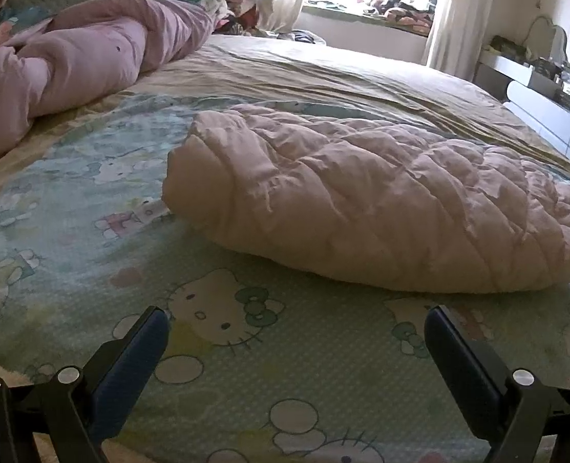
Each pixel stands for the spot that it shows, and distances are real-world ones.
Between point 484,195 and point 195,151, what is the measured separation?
0.278 metres

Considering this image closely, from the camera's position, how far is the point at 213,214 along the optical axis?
0.734ft

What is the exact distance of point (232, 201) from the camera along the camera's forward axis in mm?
220

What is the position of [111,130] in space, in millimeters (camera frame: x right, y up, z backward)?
(-347, 198, -538)

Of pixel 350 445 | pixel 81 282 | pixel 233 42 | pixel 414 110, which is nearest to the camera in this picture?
pixel 350 445

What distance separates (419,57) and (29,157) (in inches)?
118.97

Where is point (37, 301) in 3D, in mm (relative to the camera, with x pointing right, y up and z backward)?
(-233, -66, -224)

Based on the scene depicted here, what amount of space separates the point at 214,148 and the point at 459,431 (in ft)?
0.949

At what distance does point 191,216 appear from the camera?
22.7cm

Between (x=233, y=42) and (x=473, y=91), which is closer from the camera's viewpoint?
(x=473, y=91)

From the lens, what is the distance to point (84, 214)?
13.41 inches

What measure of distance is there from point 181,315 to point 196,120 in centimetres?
16.5

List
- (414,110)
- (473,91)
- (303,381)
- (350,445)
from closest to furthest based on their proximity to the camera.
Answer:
(350,445) < (303,381) < (414,110) < (473,91)

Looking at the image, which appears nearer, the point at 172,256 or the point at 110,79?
the point at 172,256

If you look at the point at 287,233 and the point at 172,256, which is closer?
the point at 287,233

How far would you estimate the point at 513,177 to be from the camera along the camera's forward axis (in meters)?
0.317

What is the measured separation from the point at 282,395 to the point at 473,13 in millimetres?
3166

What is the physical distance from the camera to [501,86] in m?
2.155

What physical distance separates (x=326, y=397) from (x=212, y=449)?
8.9 centimetres

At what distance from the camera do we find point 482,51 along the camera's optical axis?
2174 millimetres

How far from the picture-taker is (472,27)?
2.026m

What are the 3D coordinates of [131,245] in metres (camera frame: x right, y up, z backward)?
(-0.162, -0.016, -0.305)

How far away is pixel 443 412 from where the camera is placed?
7.62 inches
